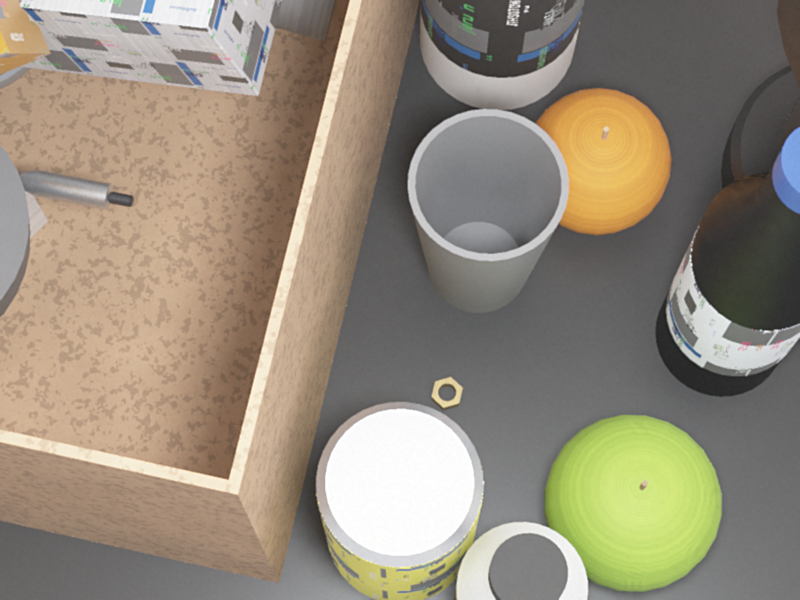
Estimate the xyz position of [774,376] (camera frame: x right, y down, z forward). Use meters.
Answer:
(0.174, 0.036, 0.881)

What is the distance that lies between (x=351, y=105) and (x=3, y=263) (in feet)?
0.599

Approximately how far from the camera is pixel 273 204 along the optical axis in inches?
35.51

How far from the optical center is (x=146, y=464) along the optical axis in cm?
64.6

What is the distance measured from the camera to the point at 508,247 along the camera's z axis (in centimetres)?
89.5

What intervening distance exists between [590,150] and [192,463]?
9.05 inches

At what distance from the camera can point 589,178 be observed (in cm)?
84.7

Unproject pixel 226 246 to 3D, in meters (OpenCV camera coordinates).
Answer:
(-0.082, -0.025, 0.896)

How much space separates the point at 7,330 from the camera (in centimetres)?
88.5

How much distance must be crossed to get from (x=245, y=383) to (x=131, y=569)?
0.325 feet

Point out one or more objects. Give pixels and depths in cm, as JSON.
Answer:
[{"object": "cup", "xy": [485, 204], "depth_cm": 87.9}, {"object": "can", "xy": [399, 500], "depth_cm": 74.2}]

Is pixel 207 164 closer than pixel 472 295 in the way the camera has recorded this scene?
No

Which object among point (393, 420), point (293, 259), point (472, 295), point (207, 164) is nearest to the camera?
point (293, 259)

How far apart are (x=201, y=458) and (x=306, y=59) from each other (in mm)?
203

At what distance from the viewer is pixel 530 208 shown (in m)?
0.852

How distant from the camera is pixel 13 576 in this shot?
0.856m

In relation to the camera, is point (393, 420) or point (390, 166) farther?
point (390, 166)

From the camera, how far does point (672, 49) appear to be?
92.7 centimetres
